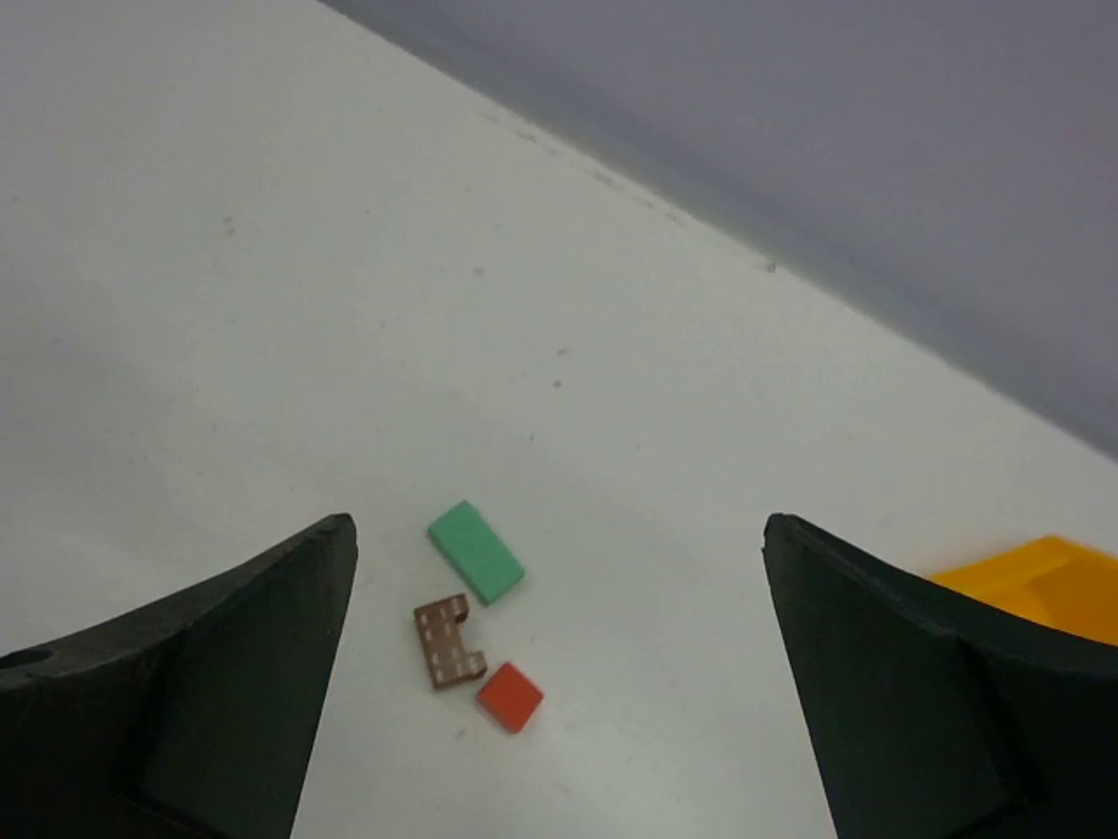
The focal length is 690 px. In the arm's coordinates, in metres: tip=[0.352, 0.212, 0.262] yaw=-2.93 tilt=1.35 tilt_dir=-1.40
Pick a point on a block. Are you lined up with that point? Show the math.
Block: at (476, 551)
Going straight down, the gripper lands at: (486, 672)
Gap right in the image ≈ -0.010 m
Gap up in the image ≈ 0.066 m
Image right, in the arm's axes = (cos(yaw), sin(yaw)) = (cos(-2.93), sin(-2.93)) = (-0.978, -0.210)
Image up, in the arm's axes = (-sin(yaw), cos(yaw)) = (0.210, -0.978)
Move = gap right · image right + gap up · image up = -0.010 · (-0.978, -0.210) + 0.066 · (0.210, -0.978) = (0.024, -0.062) m
Goal = tip + move = (0.352, 0.212) + (0.024, -0.062) = (0.376, 0.150) m
Distance to move = √(0.024² + (-0.062)²) = 0.066 m
Lined up (within 0.02 m)? 0.066 ≥ 0.02, so no
